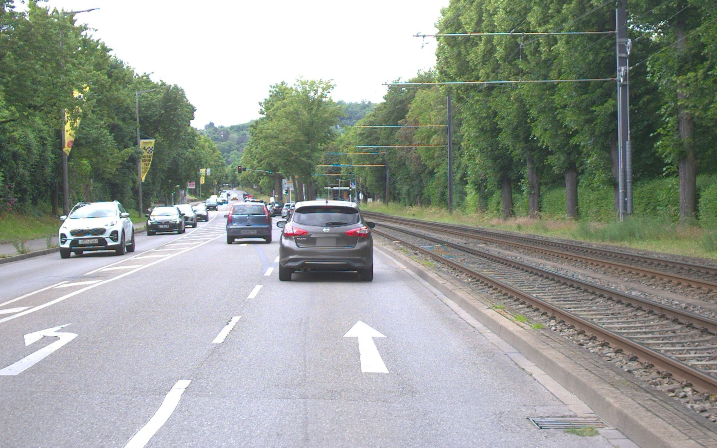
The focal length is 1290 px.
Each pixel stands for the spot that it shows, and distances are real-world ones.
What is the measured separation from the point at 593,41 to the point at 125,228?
807 inches

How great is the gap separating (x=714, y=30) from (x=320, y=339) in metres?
24.2

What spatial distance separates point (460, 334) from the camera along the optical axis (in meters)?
14.8

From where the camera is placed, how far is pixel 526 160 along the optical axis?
73.1 metres

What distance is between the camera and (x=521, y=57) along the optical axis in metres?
63.9

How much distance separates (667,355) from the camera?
1408 centimetres

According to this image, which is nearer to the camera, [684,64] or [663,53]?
[684,64]

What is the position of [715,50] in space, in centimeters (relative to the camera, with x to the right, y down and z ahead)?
(1148, -554, 4147)

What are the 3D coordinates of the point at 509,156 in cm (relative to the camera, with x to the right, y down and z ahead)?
(863, -383, 7364)

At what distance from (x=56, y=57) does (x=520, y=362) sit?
41029mm

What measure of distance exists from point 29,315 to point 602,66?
35.5 metres

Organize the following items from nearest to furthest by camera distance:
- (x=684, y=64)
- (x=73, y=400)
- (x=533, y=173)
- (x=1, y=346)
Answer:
(x=73, y=400) → (x=1, y=346) → (x=684, y=64) → (x=533, y=173)

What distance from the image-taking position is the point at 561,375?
11.1m

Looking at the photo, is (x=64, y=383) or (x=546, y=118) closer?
(x=64, y=383)

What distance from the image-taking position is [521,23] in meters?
58.0

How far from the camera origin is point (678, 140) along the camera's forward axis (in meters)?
42.8

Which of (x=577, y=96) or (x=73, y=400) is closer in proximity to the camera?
(x=73, y=400)

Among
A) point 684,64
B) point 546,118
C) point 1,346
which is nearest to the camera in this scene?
point 1,346

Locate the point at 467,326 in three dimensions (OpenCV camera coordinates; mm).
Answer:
(1343, 1258, 15939)

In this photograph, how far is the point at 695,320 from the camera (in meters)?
16.8

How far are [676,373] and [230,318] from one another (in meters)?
6.53

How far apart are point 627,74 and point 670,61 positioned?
1.68m

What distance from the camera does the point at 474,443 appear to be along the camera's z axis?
818cm
